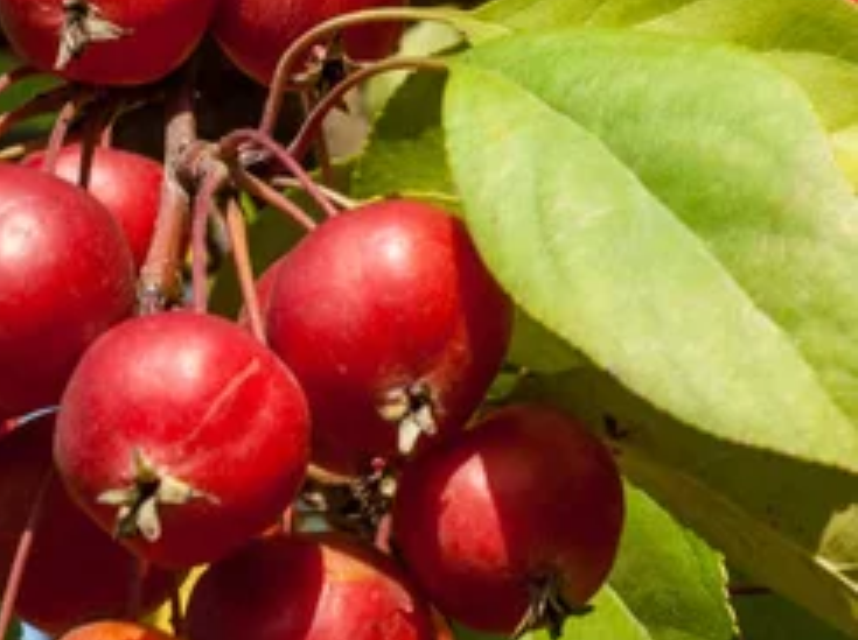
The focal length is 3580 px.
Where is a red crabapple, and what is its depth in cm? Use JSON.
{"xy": [386, 330], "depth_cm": 32.6}
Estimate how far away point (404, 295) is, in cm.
32.6
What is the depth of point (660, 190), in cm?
31.8
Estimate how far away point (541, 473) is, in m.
0.330
